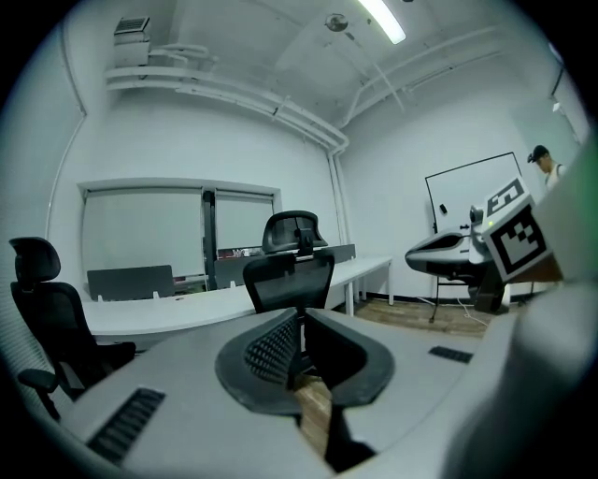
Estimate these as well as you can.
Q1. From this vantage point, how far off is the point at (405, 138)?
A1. About 163 cm

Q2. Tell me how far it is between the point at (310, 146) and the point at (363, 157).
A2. About 98 cm

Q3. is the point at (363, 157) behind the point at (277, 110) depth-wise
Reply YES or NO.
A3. YES

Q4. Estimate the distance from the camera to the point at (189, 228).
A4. About 120 cm

